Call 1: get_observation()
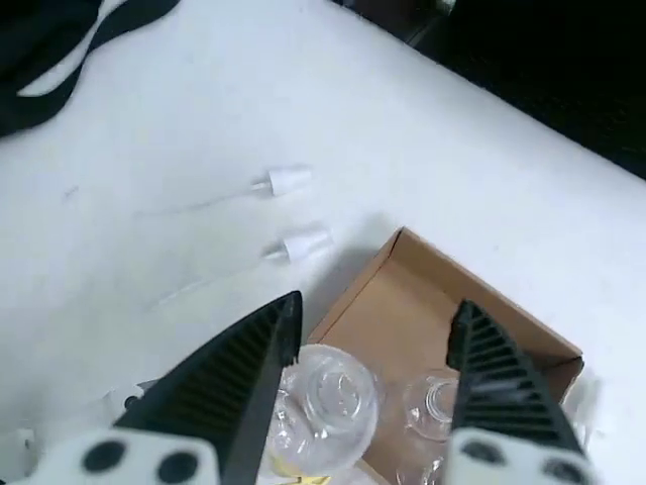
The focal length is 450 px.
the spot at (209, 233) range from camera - 0.401m
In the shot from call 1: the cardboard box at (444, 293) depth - 0.392m
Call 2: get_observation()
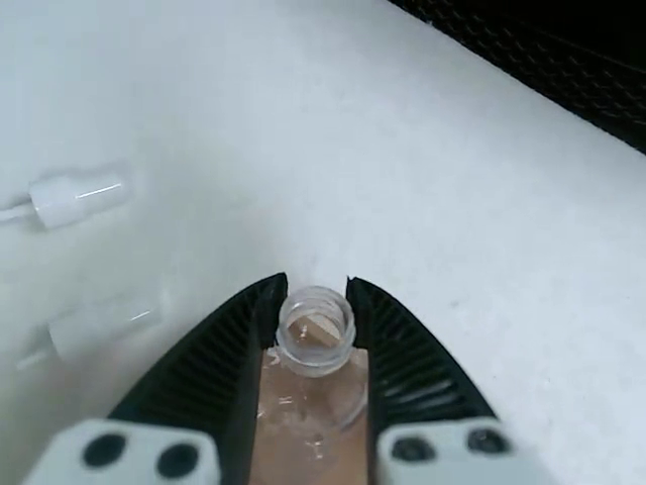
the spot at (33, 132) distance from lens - 0.237m
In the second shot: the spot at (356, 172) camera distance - 0.262m
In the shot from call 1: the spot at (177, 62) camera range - 0.476m
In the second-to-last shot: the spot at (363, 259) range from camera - 0.400m
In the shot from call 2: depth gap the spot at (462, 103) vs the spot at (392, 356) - 0.187m
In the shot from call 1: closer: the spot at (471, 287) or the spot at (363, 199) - the spot at (471, 287)
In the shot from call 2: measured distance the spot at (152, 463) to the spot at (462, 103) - 0.275m
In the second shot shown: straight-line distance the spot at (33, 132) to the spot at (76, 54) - 0.056m
